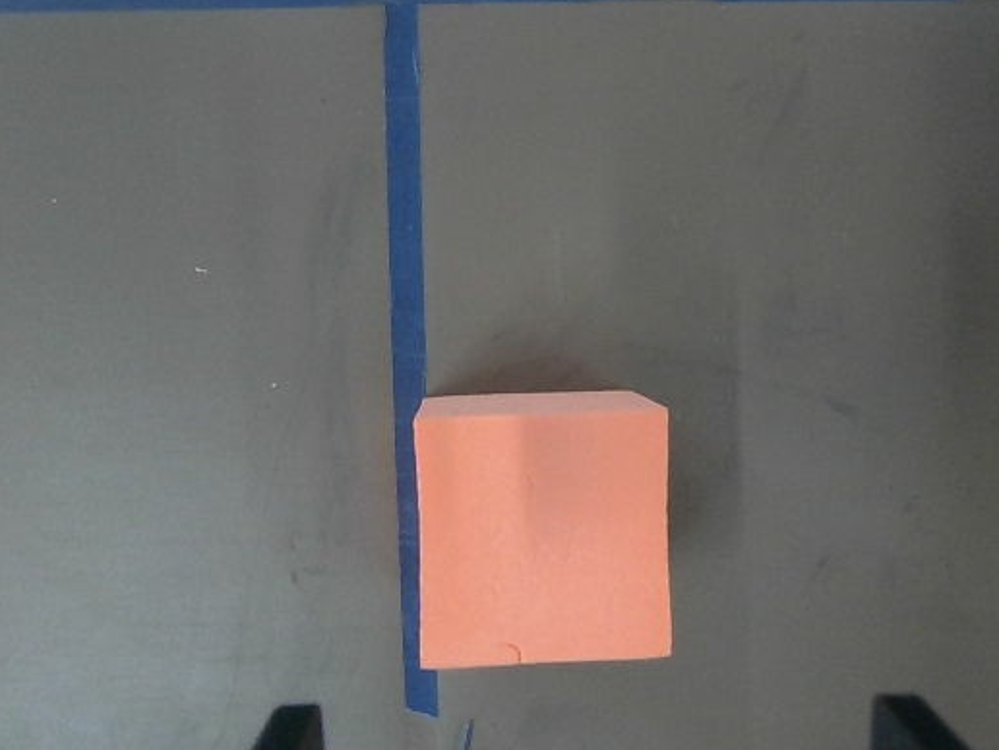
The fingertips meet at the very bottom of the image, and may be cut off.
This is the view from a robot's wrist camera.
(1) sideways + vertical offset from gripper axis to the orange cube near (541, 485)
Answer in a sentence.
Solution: The in-plane displacement from the gripper axis to the orange cube near (541, 485) amounts to 0.009 metres to the left and 0.032 metres up.
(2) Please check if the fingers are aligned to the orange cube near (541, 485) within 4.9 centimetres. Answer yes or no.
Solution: Yes
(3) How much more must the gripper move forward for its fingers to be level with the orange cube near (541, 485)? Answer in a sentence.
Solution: Along the tool axis, the orange cube near (541, 485) sits beyond the tool tip by 0.054 metres.
